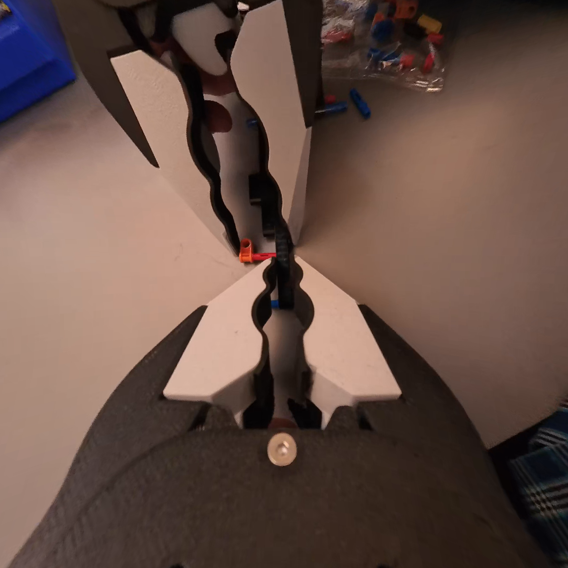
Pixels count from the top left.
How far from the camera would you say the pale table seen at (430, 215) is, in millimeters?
145 mm
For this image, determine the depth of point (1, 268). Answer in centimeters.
19.7 cm
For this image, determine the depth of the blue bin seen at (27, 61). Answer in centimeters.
19.6 cm
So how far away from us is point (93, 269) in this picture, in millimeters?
181 mm
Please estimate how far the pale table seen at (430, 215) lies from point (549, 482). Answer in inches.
5.4 in
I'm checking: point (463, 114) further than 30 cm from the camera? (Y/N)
N
